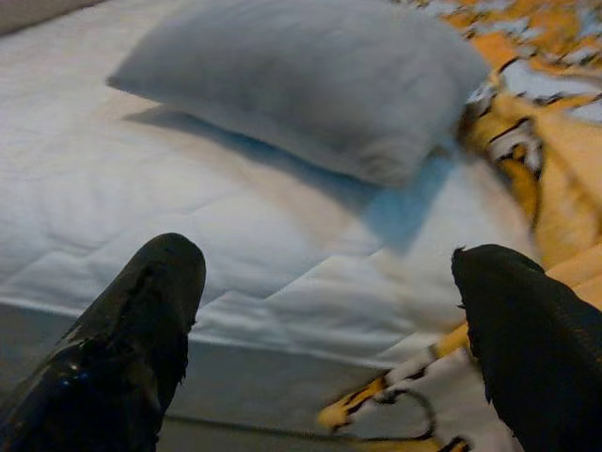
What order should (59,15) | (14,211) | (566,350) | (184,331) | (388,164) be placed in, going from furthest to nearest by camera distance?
(59,15)
(14,211)
(388,164)
(184,331)
(566,350)

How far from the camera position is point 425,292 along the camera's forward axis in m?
0.33

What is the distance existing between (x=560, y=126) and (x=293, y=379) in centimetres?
35.6

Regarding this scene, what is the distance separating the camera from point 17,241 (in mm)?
369

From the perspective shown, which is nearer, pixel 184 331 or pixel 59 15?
pixel 184 331

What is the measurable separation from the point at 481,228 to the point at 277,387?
0.26 meters

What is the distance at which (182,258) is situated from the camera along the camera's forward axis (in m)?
0.09

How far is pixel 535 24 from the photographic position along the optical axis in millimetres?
861

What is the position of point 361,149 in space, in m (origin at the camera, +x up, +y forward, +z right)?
(0.059, 0.308, 0.048)

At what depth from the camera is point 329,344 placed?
1.141ft

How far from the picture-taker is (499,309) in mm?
81

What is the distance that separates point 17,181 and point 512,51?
64.8 centimetres

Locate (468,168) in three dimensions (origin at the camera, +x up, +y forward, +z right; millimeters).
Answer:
(59, 412, 181)

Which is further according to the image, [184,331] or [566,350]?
[184,331]

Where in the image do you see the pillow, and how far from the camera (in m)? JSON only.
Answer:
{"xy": [309, 76], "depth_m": 0.330}

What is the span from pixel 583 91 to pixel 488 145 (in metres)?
0.18

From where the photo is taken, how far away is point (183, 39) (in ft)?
1.34

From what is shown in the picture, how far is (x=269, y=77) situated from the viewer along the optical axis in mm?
351
